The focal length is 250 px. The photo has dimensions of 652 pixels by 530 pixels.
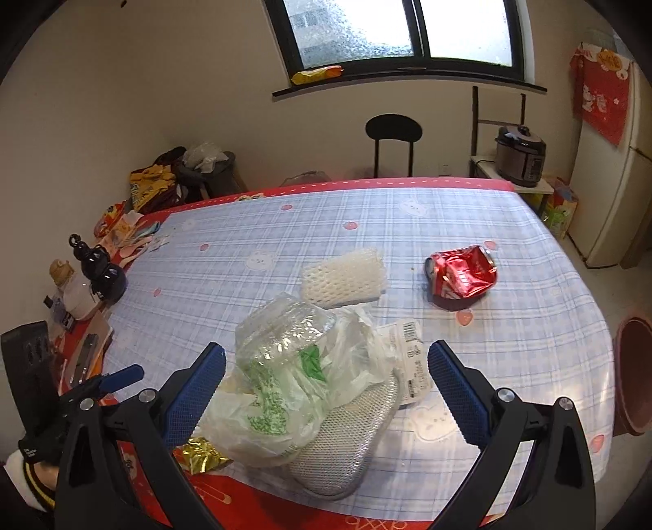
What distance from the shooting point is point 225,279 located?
18.26 inches

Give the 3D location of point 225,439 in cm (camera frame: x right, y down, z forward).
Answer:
(-8.8, 14.9, 17.4)

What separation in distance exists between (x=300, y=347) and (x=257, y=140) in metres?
1.33

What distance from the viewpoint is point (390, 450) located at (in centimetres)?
21.9

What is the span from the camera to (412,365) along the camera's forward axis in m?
0.24

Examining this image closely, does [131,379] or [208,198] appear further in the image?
[208,198]

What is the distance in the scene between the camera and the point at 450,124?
3.490ft

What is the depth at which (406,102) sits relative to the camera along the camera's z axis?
101.3 centimetres

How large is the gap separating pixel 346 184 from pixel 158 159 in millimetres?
1171

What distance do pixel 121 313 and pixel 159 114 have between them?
1.28m

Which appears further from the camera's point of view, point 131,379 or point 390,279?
point 390,279

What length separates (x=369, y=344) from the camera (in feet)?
0.76

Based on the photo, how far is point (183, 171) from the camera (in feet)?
3.43

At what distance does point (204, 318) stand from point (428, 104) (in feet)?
4.41

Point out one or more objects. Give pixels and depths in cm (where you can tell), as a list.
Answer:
- labelled wrapper (412, 367): 24.3 cm
- black bottle (100, 271)
- crushed red can (463, 273): 30.6 cm
- black chair (393, 135): 88.2 cm
- clear plastic box (285, 330)
- white foam net (344, 275)

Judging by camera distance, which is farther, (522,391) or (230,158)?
(230,158)

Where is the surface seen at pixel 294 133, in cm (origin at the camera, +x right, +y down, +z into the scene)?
(-16.0, -73.8, 119.1)

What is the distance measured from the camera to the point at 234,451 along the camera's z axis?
17.2cm
